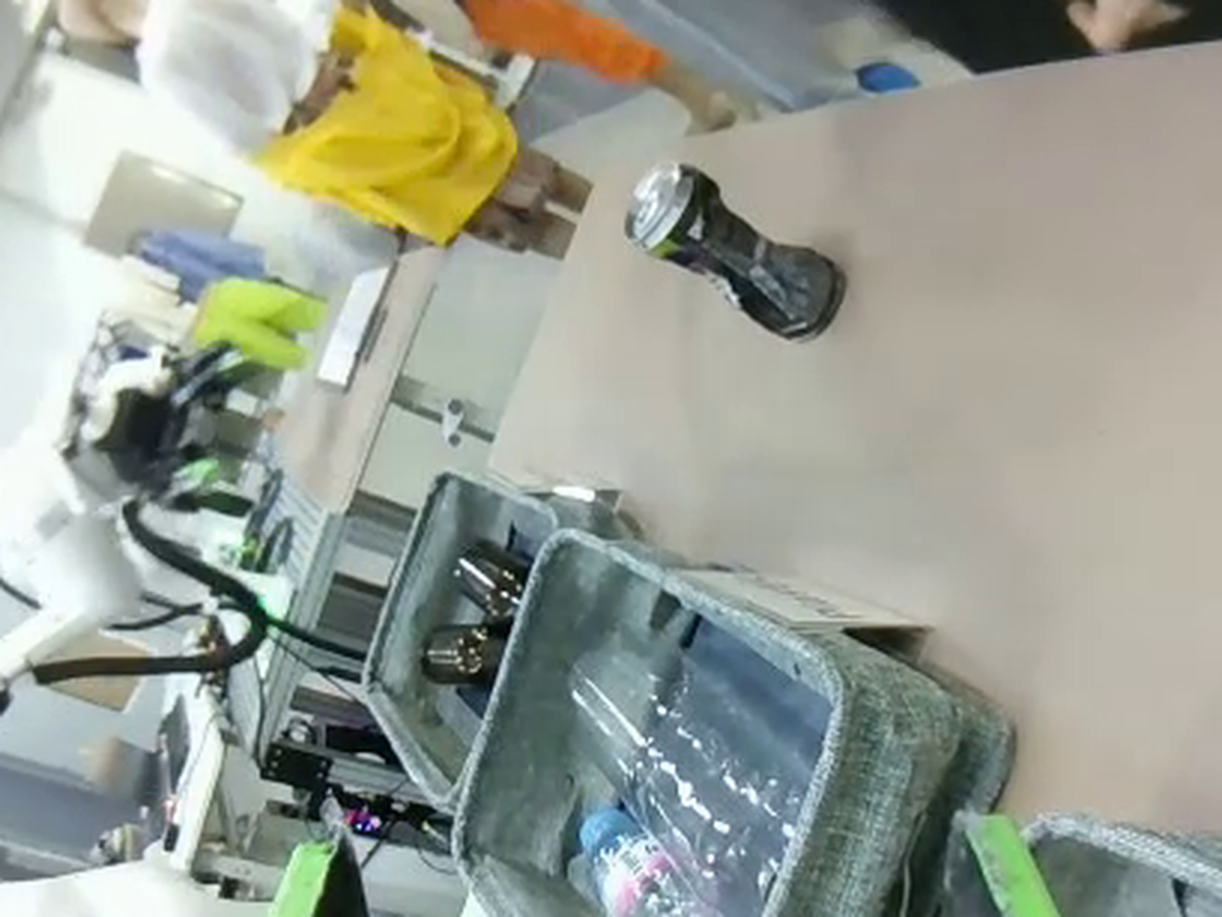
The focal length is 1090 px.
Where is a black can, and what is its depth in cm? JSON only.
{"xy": [787, 288], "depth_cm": 63.0}
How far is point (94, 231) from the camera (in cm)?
478.2
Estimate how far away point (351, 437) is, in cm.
227.2
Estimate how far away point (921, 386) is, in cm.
55.9
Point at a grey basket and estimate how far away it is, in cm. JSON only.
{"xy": [912, 745], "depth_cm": 40.7}
